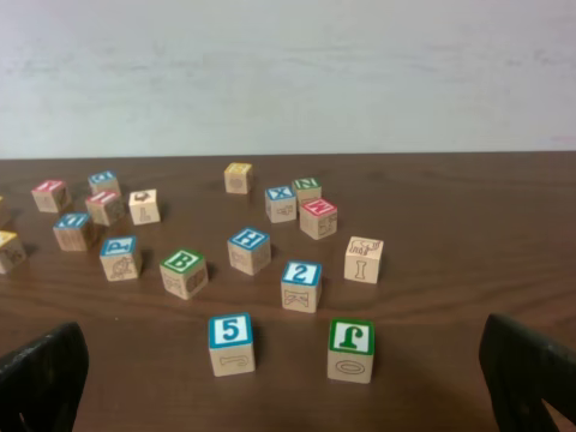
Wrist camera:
so is the cube at <249, 246> more than 400 mm from the fingertips in a straight line or what? Format: JSON
Answer: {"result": false}
Reply with right or left: which side of the cube at <249, 246> is the blue-lettered block at <120, 253> on in the image? Format: JSON
Answer: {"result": "left"}
